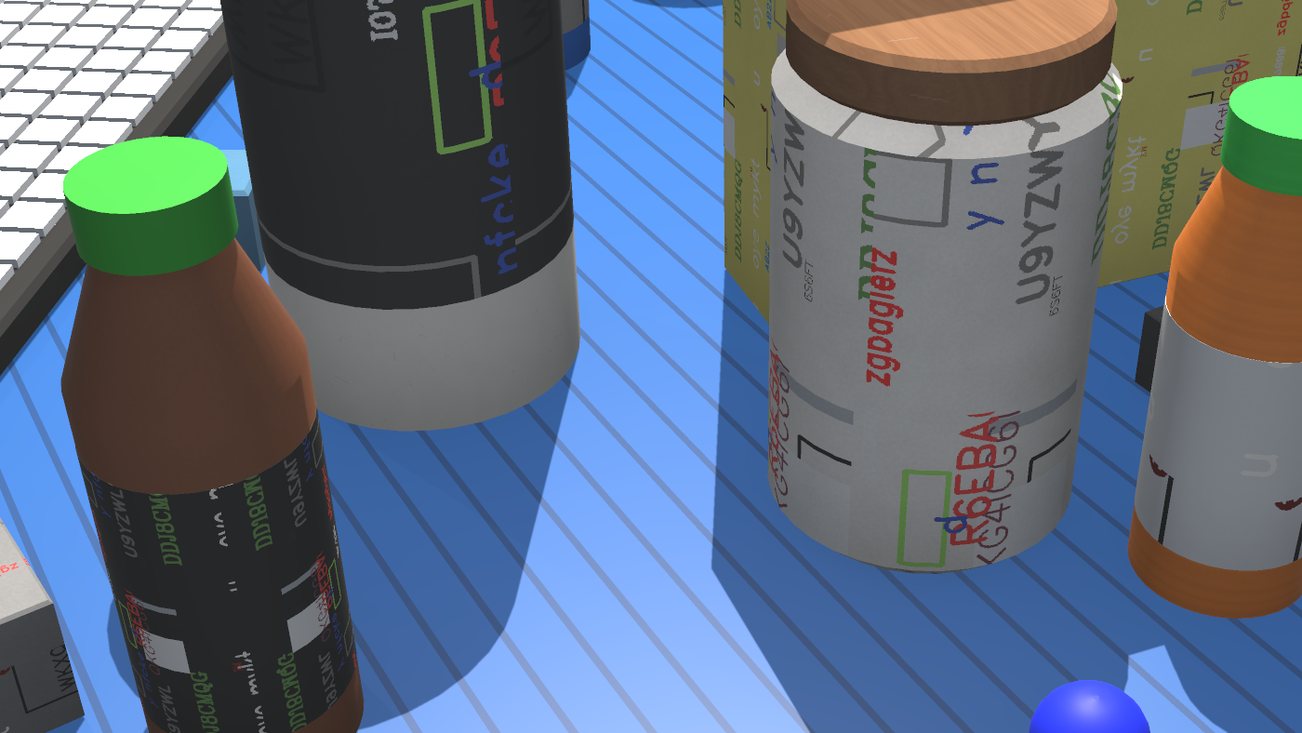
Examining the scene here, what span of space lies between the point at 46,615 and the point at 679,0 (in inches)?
16.86

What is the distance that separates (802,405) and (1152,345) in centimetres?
12.3

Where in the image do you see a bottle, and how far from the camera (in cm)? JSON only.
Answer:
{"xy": [203, 454], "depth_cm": 34.9}

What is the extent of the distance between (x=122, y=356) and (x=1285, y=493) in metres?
0.255

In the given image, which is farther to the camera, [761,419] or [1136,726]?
[761,419]

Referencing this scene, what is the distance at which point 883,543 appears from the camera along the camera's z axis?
443mm

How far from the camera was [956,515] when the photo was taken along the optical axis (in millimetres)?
436

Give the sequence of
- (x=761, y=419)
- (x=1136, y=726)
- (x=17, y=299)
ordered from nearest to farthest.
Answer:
(x=1136, y=726)
(x=761, y=419)
(x=17, y=299)

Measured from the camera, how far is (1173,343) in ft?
1.352

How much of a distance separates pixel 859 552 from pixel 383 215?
14.8 centimetres

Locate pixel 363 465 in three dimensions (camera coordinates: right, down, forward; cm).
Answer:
(-7.8, 2.7, 49.7)

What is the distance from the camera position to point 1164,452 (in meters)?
0.426

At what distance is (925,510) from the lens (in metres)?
0.435

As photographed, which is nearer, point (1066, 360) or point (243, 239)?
point (1066, 360)

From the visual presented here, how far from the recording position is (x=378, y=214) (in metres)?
0.470

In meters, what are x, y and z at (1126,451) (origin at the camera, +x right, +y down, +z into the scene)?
(0.127, 0.023, 0.492)

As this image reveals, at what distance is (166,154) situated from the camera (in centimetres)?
34.6

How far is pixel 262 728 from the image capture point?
39.0 cm
